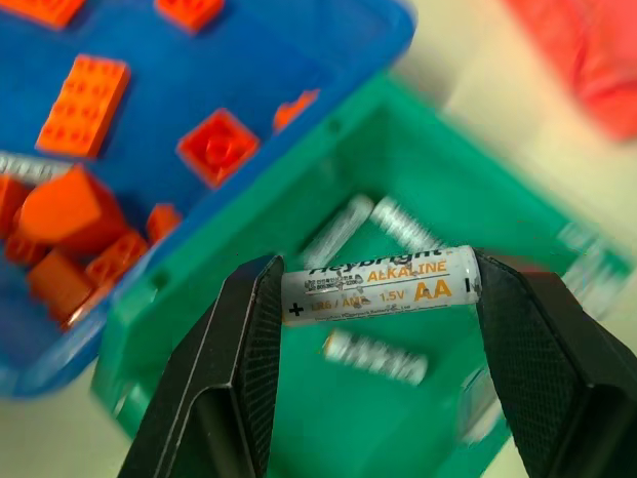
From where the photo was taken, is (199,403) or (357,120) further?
(357,120)

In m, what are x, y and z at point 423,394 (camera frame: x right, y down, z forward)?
(0.051, 0.075, 0.196)

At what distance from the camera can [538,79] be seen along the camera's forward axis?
26.4 centimetres

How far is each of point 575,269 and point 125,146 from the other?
23.0 cm

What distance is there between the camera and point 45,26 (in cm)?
25.7

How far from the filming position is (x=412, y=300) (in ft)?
0.316

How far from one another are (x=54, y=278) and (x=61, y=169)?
0.064 metres

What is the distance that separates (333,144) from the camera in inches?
6.23

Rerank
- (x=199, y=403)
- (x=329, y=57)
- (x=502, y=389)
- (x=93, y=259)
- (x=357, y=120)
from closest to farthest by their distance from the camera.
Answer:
(x=199, y=403) → (x=502, y=389) → (x=357, y=120) → (x=93, y=259) → (x=329, y=57)

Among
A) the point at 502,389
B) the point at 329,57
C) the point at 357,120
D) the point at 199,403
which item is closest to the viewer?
the point at 199,403

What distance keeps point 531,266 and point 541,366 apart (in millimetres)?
21

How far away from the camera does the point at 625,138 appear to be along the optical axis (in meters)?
0.252

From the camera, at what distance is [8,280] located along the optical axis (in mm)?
183

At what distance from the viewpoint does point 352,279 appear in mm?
98

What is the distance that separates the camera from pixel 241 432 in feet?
0.205

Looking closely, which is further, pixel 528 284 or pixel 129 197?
pixel 129 197

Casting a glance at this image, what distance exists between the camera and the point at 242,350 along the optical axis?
0.210 ft

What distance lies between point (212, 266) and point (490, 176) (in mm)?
110

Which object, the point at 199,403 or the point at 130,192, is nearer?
the point at 199,403

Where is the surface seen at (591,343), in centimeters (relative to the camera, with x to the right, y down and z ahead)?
(4.2, 1.6, 6.2)

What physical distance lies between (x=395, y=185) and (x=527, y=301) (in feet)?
0.451

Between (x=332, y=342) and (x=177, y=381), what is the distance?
13.7 cm

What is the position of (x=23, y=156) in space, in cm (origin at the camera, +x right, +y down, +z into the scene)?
(-16.7, -4.7, 22.5)
